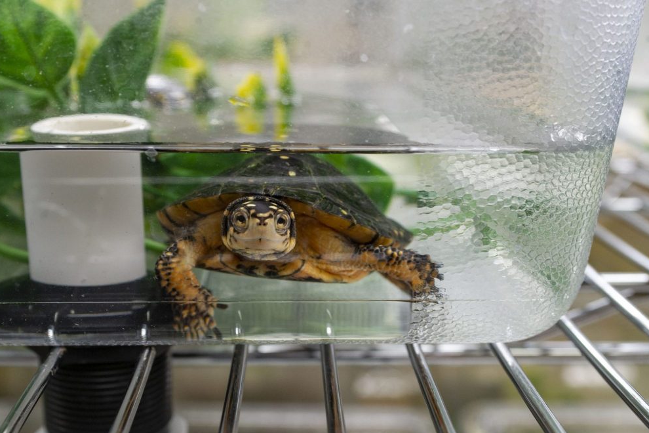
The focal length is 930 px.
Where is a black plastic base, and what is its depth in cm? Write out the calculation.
Position in the image: (86, 365)
Opposite edges: (2, 281), (166, 423)
Apparent size = √((166 - 2)² + (423 - 281)²) = 217 px
Real size ≈ 4.9 cm
Depth = focal length · real size / apparent size = 930 · 4.9 / 217 = 21.0 cm
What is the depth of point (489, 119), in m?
0.21
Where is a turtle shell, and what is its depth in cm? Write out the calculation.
Position in the image: (297, 191)
Opposite edges: (160, 210), (410, 234)
Apparent size = √((410 - 160)² + (234 - 210)²) = 251 px
Real size ≈ 5.8 cm
Depth = focal length · real size / apparent size = 930 · 5.8 / 251 = 21.5 cm
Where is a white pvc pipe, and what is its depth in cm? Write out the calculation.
Position in the image: (84, 204)
Opposite edges: (81, 116), (86, 285)
Apparent size = √((86 - 81)² + (285 - 116)²) = 169 px
Real size ≈ 3.8 cm
Depth = focal length · real size / apparent size = 930 · 3.8 / 169 = 20.9 cm
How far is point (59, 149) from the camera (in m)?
0.20
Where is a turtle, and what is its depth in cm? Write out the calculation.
Position in the image: (282, 235)
Opposite edges: (171, 239), (407, 230)
Apparent size = √((407 - 171)² + (239 - 230)²) = 236 px
Real size ≈ 5.5 cm
Depth = focal length · real size / apparent size = 930 · 5.5 / 236 = 21.7 cm
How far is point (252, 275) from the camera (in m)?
0.22
